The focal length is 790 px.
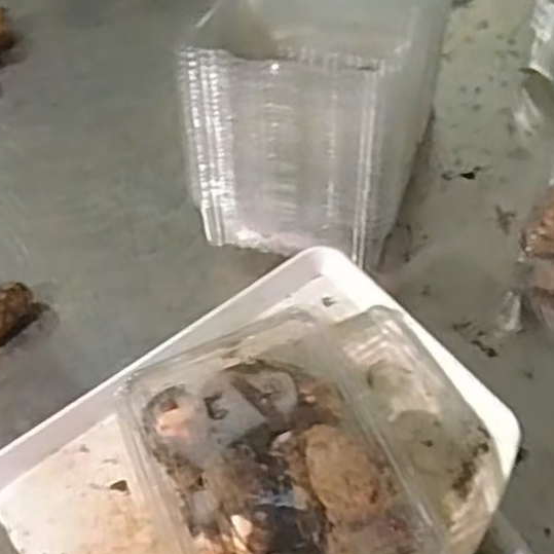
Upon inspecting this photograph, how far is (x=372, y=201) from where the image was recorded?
1.979 feet

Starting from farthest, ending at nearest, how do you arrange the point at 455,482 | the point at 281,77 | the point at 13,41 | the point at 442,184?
the point at 13,41 > the point at 442,184 > the point at 281,77 > the point at 455,482

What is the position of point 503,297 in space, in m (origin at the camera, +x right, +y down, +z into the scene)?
(0.192, 0.018, 0.666)

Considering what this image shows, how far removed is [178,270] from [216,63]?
196 mm

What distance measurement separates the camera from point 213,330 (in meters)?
0.52

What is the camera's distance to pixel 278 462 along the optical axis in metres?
0.43

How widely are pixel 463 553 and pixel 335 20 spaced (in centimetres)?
41.8

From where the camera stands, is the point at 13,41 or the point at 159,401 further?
the point at 13,41

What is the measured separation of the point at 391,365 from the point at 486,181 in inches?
11.52

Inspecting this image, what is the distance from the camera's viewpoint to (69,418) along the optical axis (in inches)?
19.35

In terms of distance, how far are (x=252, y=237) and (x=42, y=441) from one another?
0.935 ft

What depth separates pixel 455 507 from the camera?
0.45 meters

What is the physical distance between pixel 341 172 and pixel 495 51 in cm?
32.7

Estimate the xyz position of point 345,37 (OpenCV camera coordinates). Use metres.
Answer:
(0.055, -0.187, 0.642)

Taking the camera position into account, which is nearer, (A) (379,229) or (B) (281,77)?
(B) (281,77)

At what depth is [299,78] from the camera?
1.805 ft

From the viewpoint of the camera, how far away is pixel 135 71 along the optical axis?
33.14 inches

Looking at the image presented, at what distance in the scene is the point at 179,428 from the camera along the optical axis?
41.6cm

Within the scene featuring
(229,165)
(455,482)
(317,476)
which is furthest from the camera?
(229,165)

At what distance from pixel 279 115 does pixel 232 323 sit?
156 mm

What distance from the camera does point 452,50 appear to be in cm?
82.5

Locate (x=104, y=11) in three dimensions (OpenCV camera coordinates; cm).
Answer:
(-18.8, -28.7, 89.5)

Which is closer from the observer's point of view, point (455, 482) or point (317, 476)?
point (317, 476)
